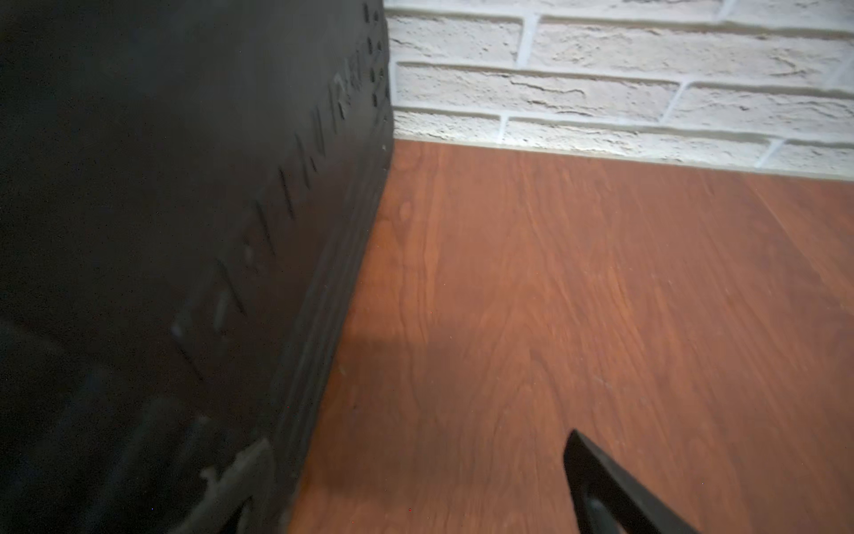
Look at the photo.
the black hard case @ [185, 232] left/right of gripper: Left
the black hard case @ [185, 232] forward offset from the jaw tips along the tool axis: 10mm
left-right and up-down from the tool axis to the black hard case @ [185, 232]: 59mm left, 63mm up
